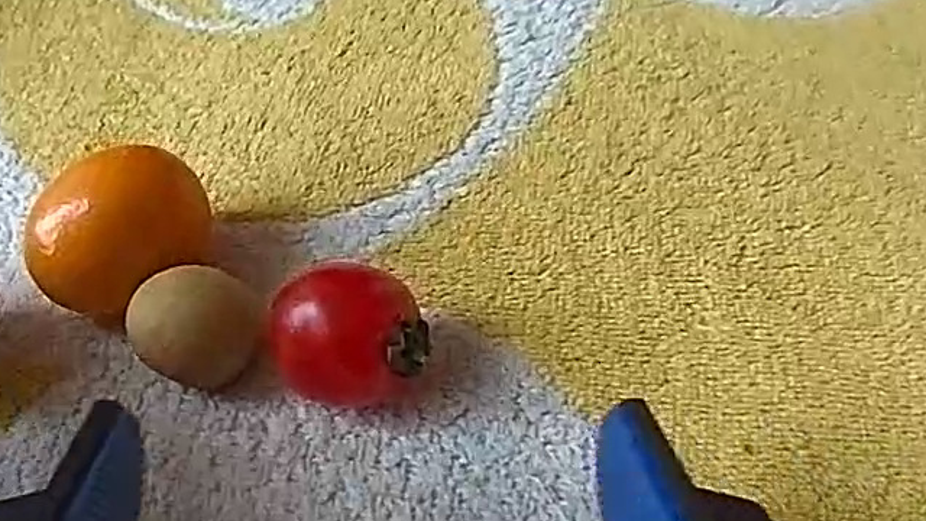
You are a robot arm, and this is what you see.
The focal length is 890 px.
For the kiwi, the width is 1.1 inches.
